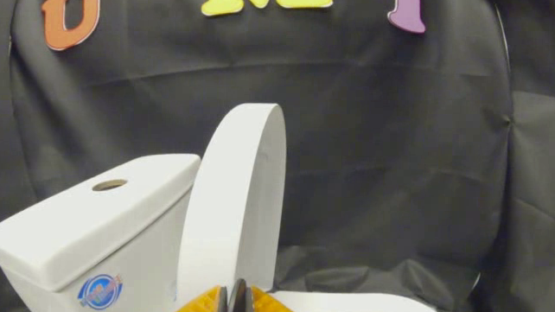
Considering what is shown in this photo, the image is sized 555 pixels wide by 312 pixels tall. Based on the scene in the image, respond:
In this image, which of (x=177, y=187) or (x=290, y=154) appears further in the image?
(x=290, y=154)

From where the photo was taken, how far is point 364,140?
2.897ft

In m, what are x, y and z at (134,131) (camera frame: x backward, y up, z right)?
(-0.920, 0.112, -0.516)

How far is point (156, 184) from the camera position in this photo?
296mm

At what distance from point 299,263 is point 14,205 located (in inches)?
50.22

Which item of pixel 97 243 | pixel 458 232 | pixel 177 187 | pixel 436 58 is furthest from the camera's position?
pixel 458 232

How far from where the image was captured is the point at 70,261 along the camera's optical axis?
0.518ft

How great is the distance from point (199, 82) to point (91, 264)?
0.792m

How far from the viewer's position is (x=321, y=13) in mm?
756

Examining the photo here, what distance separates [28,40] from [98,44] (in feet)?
1.429

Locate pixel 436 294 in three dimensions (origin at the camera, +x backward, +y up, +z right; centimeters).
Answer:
(-89.3, -63.5, 70.7)

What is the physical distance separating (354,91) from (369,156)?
25.1cm

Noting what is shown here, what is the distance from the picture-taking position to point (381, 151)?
2.918 feet

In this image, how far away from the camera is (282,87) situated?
851mm

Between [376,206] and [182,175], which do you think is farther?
[376,206]

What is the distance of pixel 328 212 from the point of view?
97.5 centimetres

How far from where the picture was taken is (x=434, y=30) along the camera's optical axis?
2.384 feet

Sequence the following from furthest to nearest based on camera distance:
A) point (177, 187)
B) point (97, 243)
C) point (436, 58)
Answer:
point (436, 58) > point (177, 187) > point (97, 243)

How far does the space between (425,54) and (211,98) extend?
0.739 m

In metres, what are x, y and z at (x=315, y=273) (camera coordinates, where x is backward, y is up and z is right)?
(-1.053, -0.550, 0.174)

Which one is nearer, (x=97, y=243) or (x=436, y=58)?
(x=97, y=243)

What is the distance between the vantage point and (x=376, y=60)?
2.619ft

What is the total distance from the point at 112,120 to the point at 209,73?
426mm
